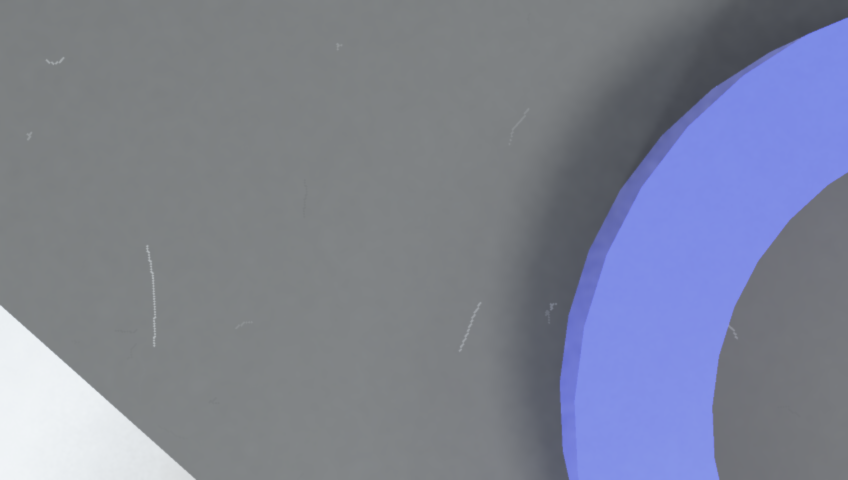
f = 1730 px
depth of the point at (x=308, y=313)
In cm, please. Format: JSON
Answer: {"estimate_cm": 24.6}
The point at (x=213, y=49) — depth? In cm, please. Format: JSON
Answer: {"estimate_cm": 24.5}
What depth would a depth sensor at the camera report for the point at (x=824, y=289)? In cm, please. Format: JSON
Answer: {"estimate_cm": 24.6}
